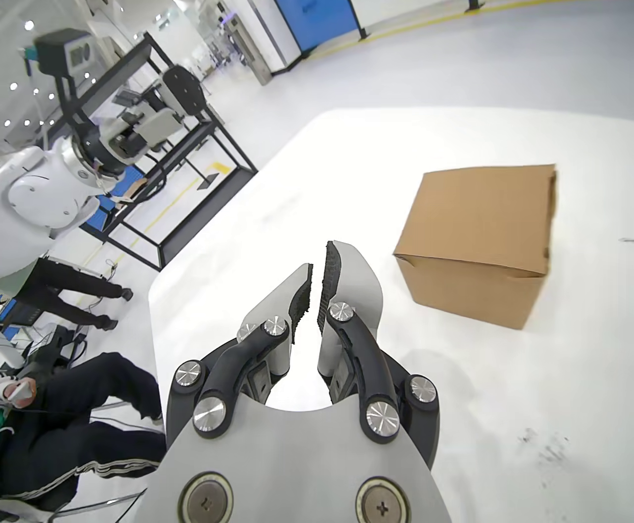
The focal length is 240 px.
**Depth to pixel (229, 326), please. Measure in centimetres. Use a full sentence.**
Pixel (229, 326) is at a depth of 33.5 centimetres.

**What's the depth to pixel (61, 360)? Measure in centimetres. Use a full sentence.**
The z-distance from the camera to pixel (61, 360) is 195.7 centimetres.

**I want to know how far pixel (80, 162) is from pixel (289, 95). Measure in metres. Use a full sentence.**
Pixel (80, 162) and pixel (289, 95) are 3.318 metres apart.

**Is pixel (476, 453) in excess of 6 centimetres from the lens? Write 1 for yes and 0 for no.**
1

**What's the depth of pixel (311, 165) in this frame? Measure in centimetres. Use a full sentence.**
Pixel (311, 165) sits 45.2 centimetres from the camera.

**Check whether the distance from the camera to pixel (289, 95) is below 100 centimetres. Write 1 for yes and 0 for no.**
0

